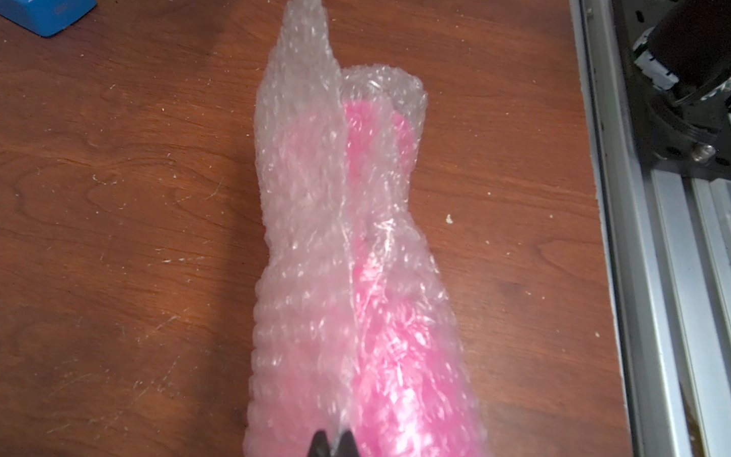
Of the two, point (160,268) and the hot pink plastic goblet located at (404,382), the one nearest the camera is the hot pink plastic goblet located at (404,382).
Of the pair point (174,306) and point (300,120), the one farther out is point (174,306).
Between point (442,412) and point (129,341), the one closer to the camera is point (442,412).
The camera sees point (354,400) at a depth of 7.8 centimetres.
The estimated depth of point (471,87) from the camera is 27.5 centimetres.
